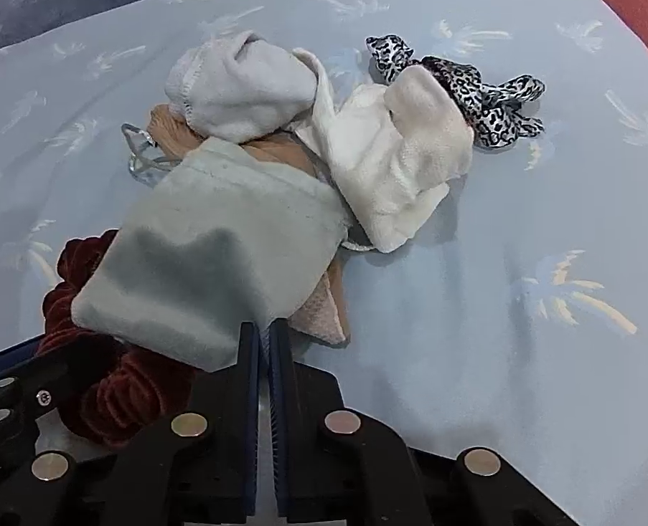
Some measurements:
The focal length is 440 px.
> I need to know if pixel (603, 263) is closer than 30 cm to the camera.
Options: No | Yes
Yes
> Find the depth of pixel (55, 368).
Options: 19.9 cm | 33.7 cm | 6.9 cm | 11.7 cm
11.7 cm
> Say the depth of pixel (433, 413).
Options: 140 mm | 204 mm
140 mm
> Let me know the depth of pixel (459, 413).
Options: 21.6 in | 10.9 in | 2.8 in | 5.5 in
5.5 in
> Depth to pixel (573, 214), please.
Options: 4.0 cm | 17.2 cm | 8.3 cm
17.2 cm
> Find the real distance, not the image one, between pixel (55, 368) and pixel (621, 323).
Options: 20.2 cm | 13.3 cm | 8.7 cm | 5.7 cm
20.2 cm
